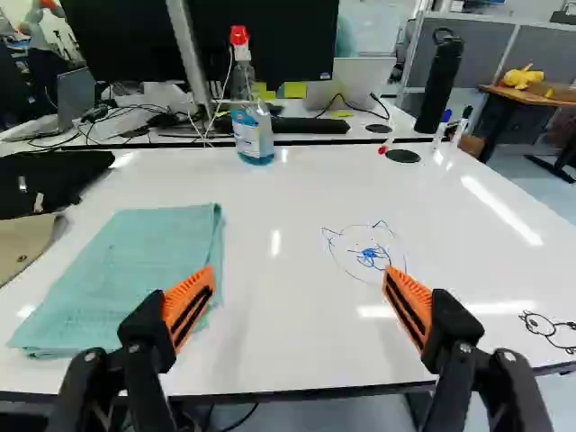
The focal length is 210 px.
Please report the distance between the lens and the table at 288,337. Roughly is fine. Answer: About 0.22 m
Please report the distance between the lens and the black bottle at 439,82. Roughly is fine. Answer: About 0.60 m
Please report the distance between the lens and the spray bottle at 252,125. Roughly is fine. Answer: About 0.48 m
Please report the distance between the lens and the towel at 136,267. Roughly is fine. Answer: About 0.27 m
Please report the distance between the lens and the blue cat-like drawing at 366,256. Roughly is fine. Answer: About 0.31 m
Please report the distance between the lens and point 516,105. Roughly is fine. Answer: About 2.20 m
